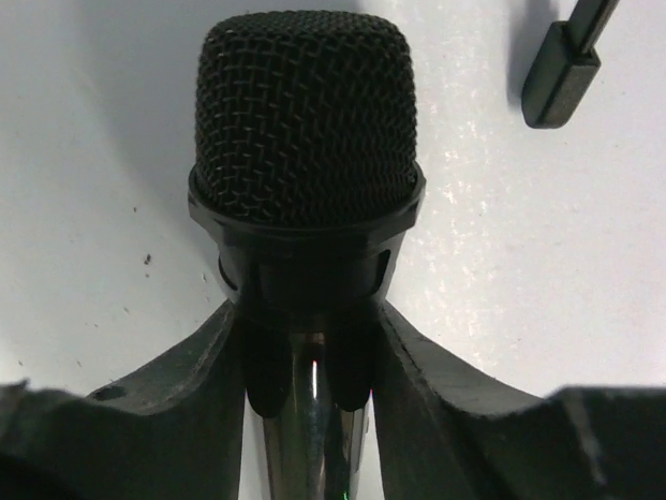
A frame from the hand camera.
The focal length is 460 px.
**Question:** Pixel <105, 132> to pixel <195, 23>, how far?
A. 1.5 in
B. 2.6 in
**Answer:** A.

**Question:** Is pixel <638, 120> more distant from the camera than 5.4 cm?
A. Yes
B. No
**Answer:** A.

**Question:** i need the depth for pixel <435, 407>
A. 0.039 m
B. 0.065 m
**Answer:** B.

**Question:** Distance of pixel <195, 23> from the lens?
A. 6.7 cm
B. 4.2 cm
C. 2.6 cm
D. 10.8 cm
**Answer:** D.

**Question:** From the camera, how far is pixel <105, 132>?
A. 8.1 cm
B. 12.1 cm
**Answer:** B.

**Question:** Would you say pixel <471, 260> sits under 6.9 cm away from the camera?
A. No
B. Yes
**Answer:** A.

